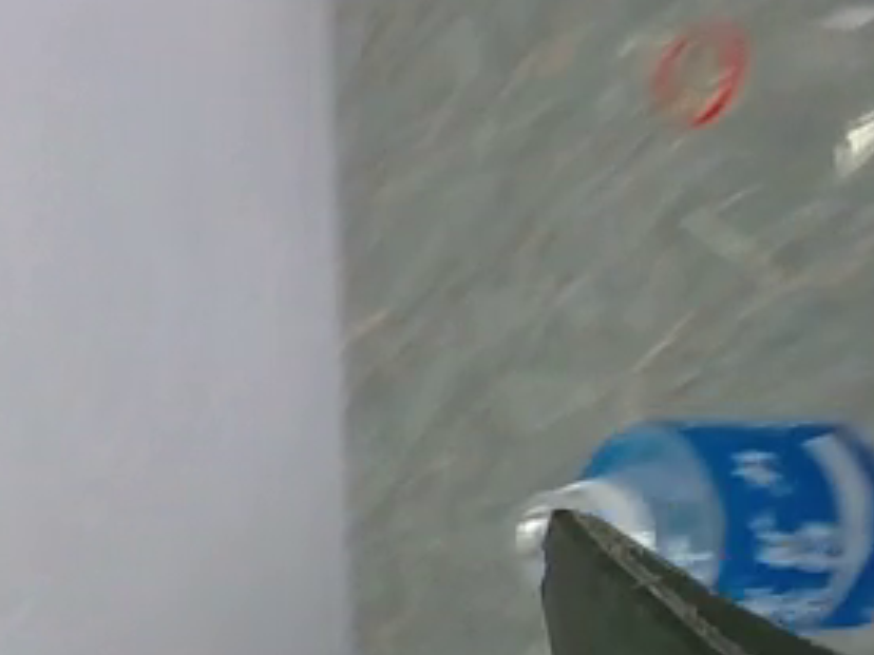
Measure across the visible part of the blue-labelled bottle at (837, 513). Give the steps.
Physical span ≈ 5.6 cm
Endpoints: (837, 422), (837, 628)
Apparent span = 628 - 422 = 206 px
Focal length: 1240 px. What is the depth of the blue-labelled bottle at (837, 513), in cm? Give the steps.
Depth = focal length * physical span / apparent span = 1240 * 5.6 / 206 = 33.7 cm
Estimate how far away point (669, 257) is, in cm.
57.4
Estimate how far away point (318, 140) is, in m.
0.972
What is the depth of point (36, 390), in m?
0.861
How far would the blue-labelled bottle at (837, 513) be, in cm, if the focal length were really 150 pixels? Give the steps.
Depth = focal length * physical span / apparent span = 150 * 5.6 / 206 = 4.1 cm
